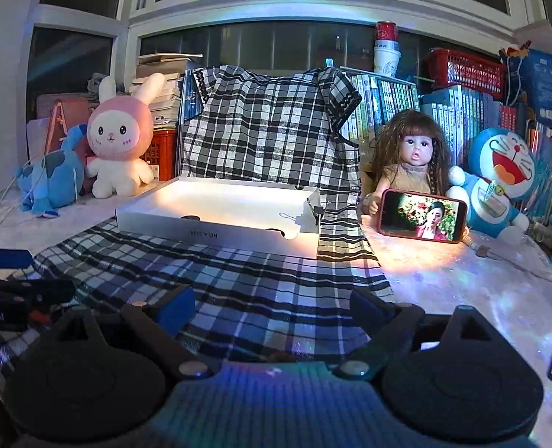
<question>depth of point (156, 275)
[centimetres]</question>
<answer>Approximately 28.3 cm.</answer>
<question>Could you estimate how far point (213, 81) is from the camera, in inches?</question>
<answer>Approximately 23.2 in.</answer>
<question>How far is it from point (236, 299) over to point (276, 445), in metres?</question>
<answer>Approximately 0.231 m.</answer>
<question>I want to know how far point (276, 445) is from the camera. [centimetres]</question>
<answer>Approximately 3.5 cm.</answer>
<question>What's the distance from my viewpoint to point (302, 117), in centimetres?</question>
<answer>Approximately 55.7 cm.</answer>
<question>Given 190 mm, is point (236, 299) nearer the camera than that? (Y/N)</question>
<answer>N.</answer>
